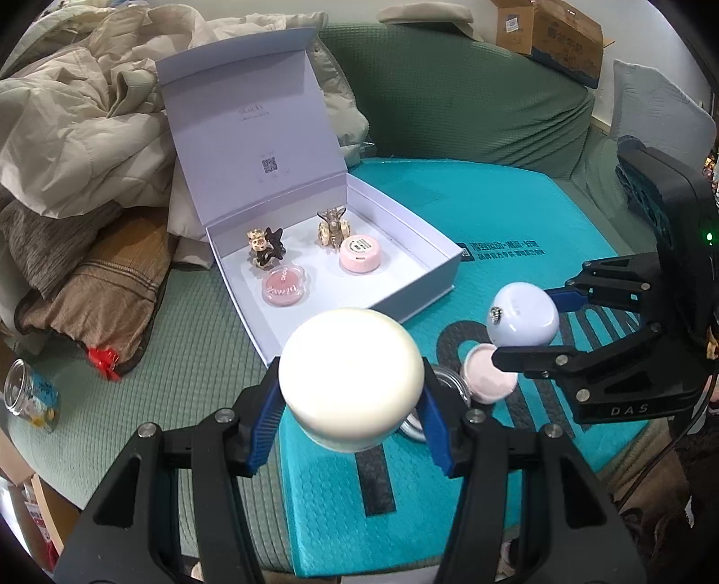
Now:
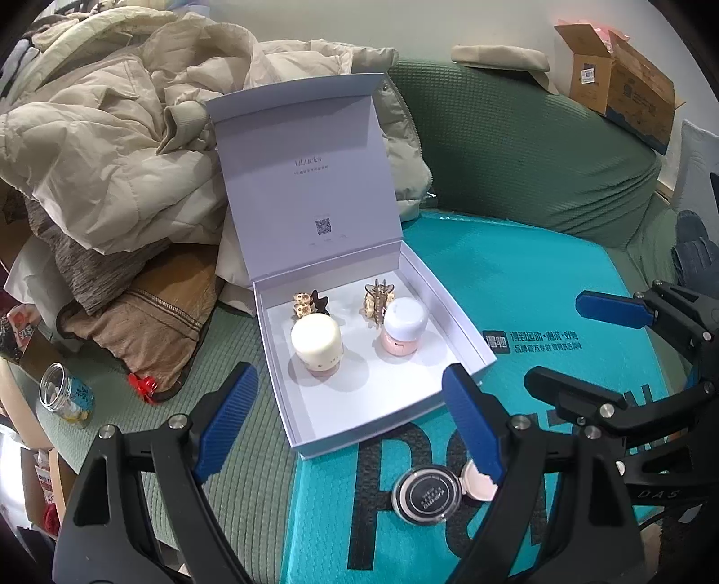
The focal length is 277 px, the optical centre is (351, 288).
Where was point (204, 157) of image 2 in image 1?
[152, 118]
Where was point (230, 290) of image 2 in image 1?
[184, 246]
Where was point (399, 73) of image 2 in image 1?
[329, 35]
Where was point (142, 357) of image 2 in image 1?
[100, 329]
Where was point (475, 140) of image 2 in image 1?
[406, 88]
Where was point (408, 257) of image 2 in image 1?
[355, 188]
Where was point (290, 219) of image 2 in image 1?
[237, 161]
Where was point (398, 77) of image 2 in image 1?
[329, 39]
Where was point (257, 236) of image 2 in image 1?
[206, 181]
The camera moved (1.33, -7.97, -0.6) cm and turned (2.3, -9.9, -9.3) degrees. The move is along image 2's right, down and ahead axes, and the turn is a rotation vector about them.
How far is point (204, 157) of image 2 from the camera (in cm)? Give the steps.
In image 1: (152, 118)
Lens distortion: too large to triangulate
Depth by eye ≈ 29.0 cm
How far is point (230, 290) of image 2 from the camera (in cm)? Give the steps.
In image 1: (184, 246)
Lens distortion: too large to triangulate
Depth by eye ≈ 38.0 cm
